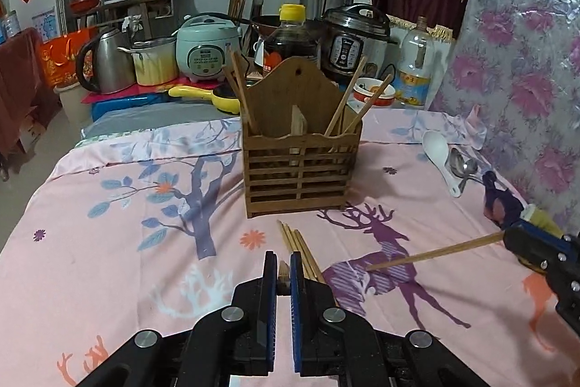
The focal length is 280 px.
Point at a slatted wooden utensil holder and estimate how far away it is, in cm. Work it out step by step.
Pixel: (305, 171)
Opposite edges: (298, 58), (305, 210)
Size in the image = √((305 - 298)² + (210 - 58)²) = 152 px
Actual size ≈ 20.5 cm
Depth = focal length × actual size / size in the image = 280 × 20.5 / 152 = 37.8 cm
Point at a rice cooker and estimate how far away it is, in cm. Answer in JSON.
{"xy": [205, 36], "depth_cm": 73.0}
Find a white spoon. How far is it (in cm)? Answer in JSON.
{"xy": [434, 142], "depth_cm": 54.2}
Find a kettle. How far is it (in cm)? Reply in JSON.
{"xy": [114, 74], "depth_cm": 76.3}
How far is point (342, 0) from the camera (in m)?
1.820
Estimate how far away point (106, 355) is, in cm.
19.7
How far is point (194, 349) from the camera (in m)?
0.060
